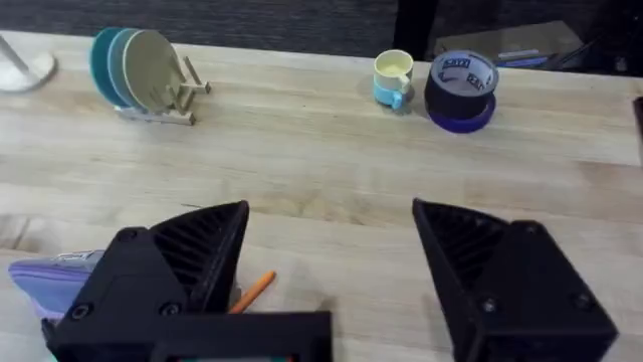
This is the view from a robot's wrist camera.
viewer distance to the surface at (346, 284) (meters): 0.436
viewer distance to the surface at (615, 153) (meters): 0.519
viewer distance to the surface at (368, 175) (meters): 0.513
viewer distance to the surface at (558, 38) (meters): 1.777
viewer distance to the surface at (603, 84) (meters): 0.586
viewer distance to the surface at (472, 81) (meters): 0.543
